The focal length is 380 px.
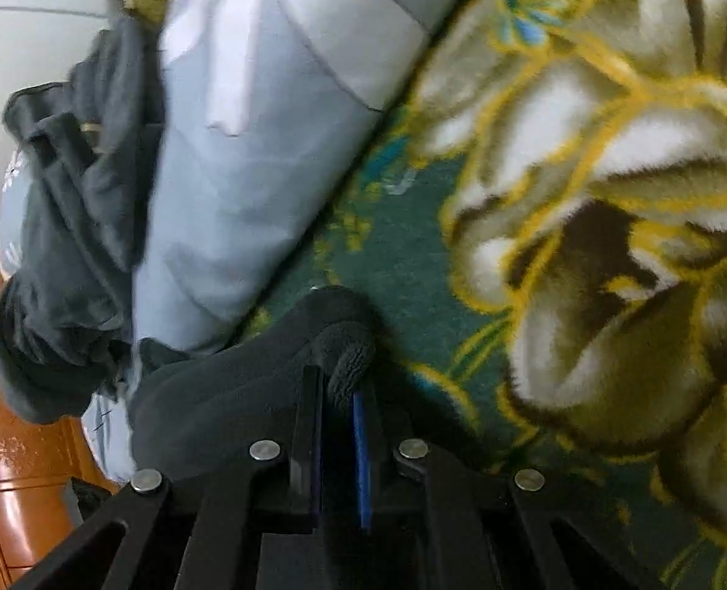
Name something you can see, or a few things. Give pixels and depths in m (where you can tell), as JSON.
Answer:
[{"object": "printed daisy", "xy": [343, 15], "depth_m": 0.091}, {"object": "plush floral fleece blanket", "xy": [610, 176], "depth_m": 0.076}, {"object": "carved reddish-brown wooden headboard", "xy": [1, 413]}]

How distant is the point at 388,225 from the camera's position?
0.428ft

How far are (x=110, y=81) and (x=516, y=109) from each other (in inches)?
8.16

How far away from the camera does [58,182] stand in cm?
18.4

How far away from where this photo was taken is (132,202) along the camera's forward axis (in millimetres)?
163

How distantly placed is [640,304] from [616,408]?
0.086 ft

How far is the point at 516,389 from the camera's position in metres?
0.099

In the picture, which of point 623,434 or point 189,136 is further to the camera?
point 189,136

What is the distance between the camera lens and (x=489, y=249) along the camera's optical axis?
10.4 centimetres

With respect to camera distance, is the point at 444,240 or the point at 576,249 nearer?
the point at 576,249

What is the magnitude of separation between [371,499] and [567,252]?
74mm

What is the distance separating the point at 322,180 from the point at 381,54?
2.08 inches

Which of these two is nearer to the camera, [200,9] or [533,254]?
[533,254]

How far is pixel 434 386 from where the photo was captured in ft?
0.396

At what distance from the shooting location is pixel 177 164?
0.151 metres

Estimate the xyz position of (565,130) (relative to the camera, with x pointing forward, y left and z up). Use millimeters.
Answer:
(83, -54, 42)

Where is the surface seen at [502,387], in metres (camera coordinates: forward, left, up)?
(0.103, -0.040, -0.027)

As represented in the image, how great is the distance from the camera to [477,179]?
4.09 inches
